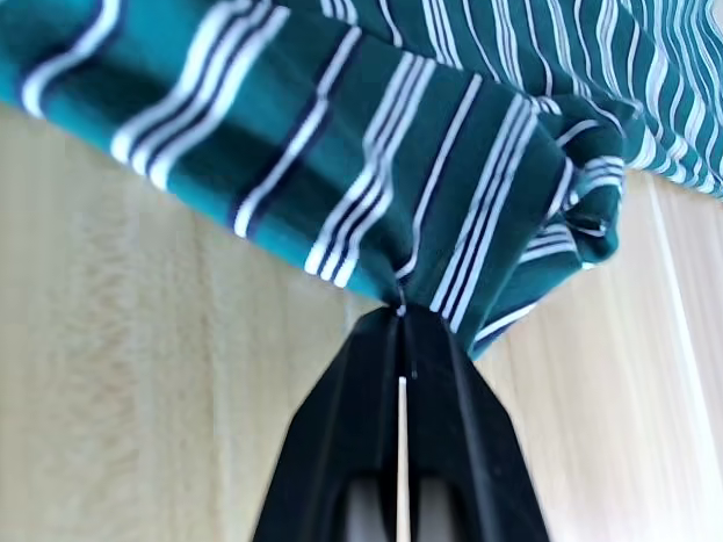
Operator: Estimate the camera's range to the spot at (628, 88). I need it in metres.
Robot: 0.188 metres or so.
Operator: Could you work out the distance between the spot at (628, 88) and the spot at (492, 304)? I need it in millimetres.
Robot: roughly 163 millimetres
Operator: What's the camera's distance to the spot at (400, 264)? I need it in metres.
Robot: Looks like 0.101 metres.
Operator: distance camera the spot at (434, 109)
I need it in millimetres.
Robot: It's 112 millimetres away.
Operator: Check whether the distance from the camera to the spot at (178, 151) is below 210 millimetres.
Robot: yes
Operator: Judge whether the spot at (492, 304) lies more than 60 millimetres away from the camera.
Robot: yes
